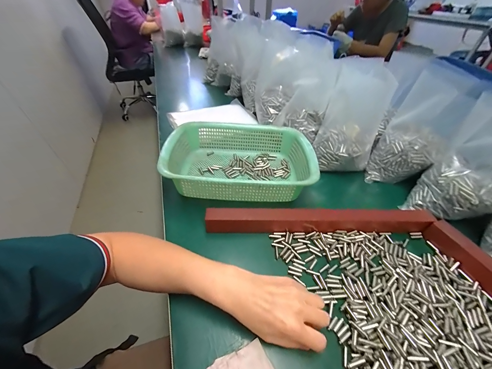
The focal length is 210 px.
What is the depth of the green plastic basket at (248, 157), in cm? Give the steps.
Edges: (158, 160), (319, 168)
True size ≈ 35.8 cm
Apparent size = √((319 − 158)² + (168 − 160)²) = 161 px
Depth = focal length × true size / apparent size = 210 × 35.8 / 161 = 46.7 cm
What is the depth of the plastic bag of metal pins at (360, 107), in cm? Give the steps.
Edges: (373, 58), (337, 171)
True size ≈ 26.1 cm
Apparent size = √((373 − 337)² + (171 − 58)²) = 119 px
Depth = focal length × true size / apparent size = 210 × 26.1 / 119 = 46.1 cm
